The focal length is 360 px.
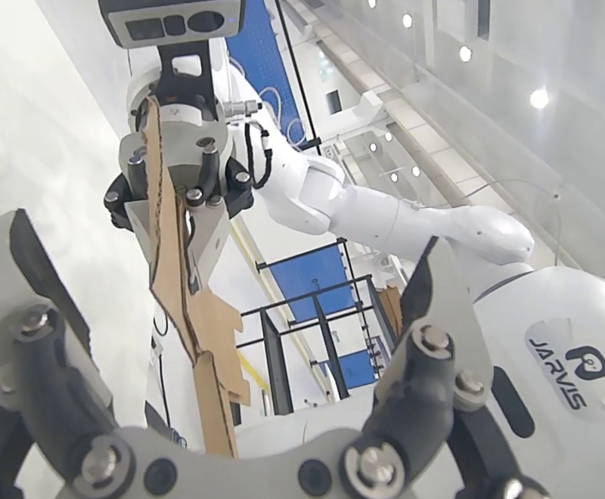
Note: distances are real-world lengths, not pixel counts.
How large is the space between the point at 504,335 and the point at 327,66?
6.66 meters

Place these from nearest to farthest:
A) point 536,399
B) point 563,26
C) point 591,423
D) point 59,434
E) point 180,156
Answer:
point 59,434
point 180,156
point 591,423
point 536,399
point 563,26

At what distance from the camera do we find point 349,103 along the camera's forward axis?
20.477 ft

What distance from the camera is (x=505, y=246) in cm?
54.6

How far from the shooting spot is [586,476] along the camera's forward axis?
337mm

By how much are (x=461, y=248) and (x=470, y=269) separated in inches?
1.30

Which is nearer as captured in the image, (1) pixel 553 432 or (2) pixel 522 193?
(1) pixel 553 432

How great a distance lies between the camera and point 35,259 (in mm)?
79

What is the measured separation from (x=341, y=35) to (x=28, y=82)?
7.27 meters

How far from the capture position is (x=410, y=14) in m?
5.42

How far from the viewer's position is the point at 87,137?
0.47 m

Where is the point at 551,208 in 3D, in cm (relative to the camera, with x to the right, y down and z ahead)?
(303.8, -51.2, 480.8)

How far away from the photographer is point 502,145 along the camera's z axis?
5.03 meters

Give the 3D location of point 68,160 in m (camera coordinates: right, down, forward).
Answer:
(-0.297, -0.112, 0.413)

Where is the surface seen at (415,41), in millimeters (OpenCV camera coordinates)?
(1781, -3244, 5695)

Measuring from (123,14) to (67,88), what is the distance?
41.8 centimetres

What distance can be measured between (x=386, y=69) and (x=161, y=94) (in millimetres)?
6951

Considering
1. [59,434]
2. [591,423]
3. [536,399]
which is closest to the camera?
[59,434]

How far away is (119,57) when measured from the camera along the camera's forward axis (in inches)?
90.13

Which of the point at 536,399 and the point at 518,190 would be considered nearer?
the point at 536,399

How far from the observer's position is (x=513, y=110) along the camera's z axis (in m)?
4.71

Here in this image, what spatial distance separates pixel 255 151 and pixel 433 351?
245 millimetres

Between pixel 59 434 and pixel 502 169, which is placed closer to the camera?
pixel 59 434
